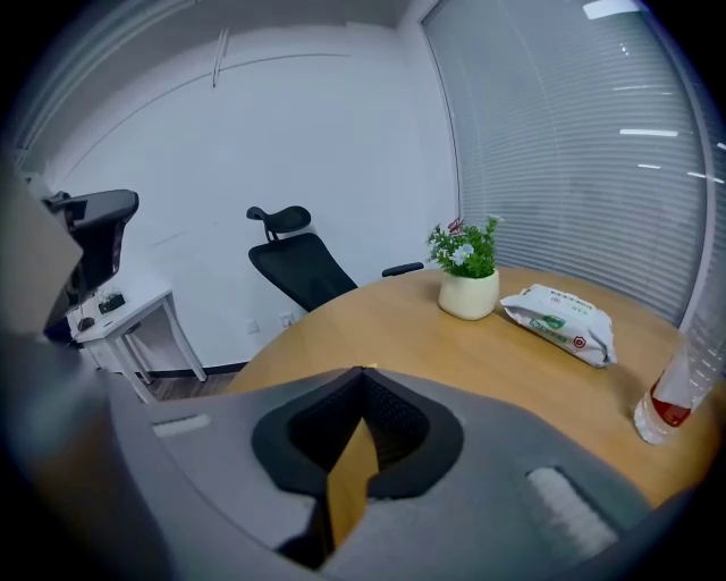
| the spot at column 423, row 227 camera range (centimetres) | 109 |
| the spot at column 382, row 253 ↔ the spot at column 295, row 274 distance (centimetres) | 59 |
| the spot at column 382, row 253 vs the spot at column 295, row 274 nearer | spot at column 295, row 274 |
